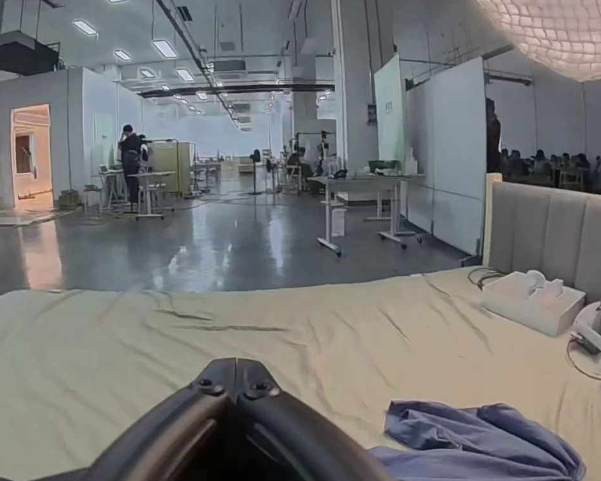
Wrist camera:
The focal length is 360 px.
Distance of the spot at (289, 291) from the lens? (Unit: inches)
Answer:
48.9 inches
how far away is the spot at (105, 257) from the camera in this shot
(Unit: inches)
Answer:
132.6 inches
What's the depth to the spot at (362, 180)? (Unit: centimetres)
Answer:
347.3 centimetres
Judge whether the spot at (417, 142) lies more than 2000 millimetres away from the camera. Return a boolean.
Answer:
true
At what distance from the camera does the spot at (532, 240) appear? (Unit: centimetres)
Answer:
114.2 centimetres
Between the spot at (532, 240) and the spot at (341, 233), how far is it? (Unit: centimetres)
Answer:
303.0 centimetres
